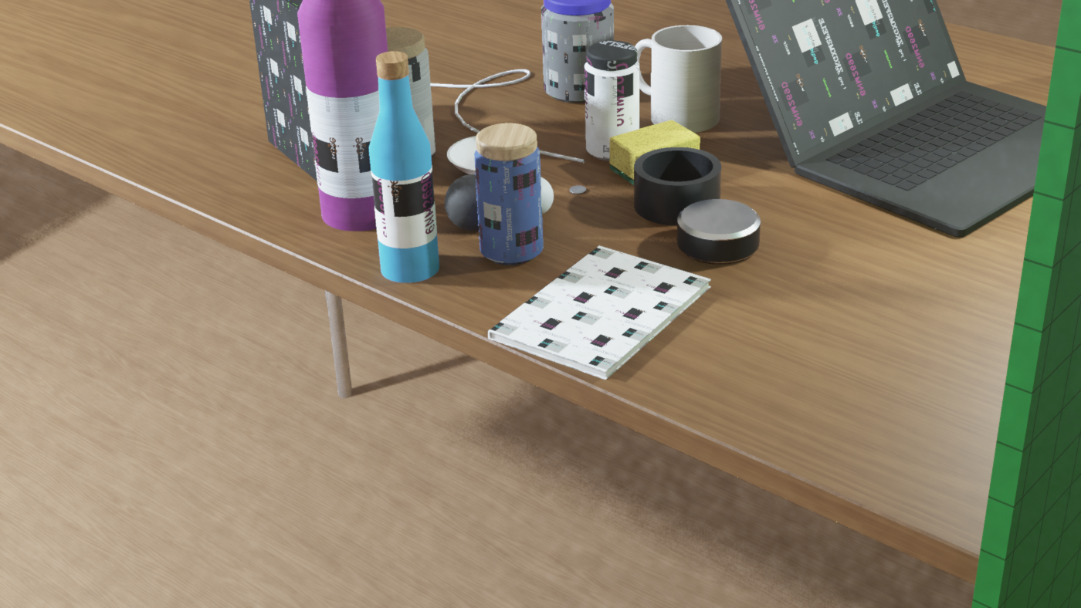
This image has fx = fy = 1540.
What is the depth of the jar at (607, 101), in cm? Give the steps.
Real size: about 6.0 cm
Opposite edges: (585, 101), (638, 101)
Size in the image = 638 - 585 = 53 px
Depth = focal length * real size / size in the image = 1540 * 6.0 / 53 = 174.3 cm
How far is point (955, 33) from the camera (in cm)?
208.0
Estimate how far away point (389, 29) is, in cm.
175.2
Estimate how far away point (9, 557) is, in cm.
264.8
